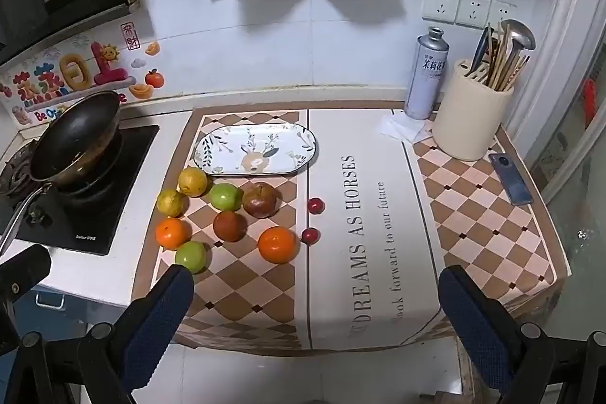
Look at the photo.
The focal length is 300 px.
the oval white fruit plate len (cm)	28.1
required jaw opening for the brown fruit at pixel column 260, row 199 (cm)	6.4
depth to the utensil holder (cm)	55.3
3D distance between the utensil holder at pixel column 470, row 115 and the brown fruit at pixel column 260, row 199 (cm)	46.0
